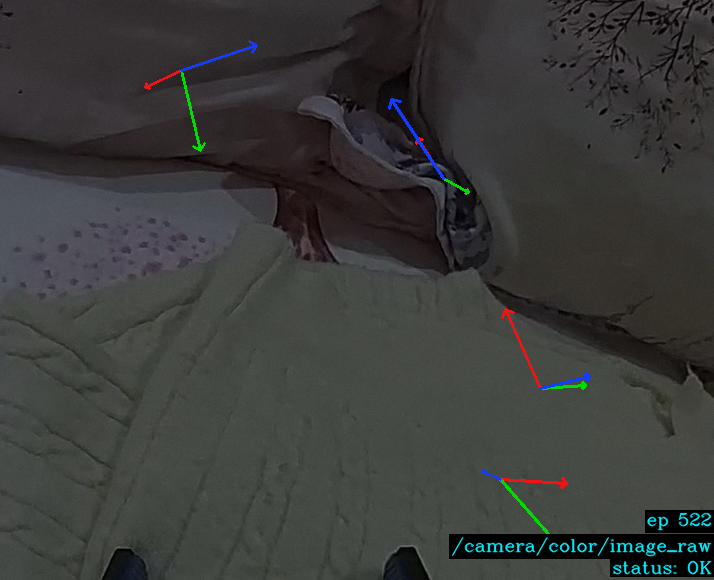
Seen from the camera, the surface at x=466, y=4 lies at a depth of 23.1 centimeters.
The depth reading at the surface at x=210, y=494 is 12.2 centimeters.
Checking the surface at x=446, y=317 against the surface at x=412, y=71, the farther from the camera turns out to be the surface at x=412, y=71.
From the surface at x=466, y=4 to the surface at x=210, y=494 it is 20.6 centimeters.
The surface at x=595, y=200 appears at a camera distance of 23.3 centimeters.
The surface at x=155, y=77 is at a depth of 19.3 centimeters.
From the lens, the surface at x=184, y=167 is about 23.4 centimeters away.
